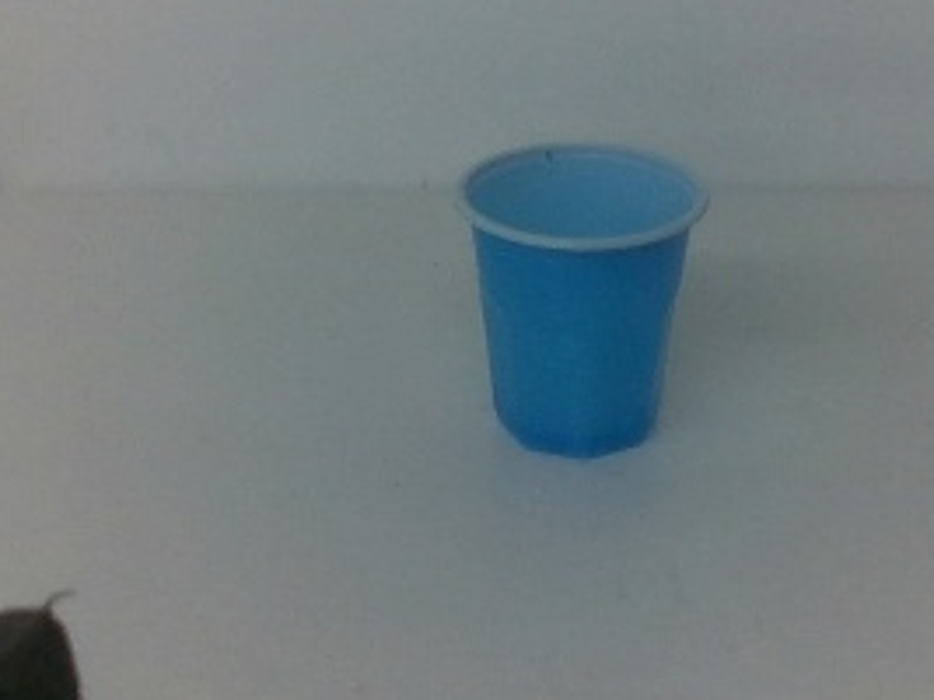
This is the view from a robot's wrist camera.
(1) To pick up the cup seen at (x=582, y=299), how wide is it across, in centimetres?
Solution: 5.4
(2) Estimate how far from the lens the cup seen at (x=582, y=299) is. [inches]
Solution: 16.9
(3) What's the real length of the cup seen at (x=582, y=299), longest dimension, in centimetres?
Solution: 9.3
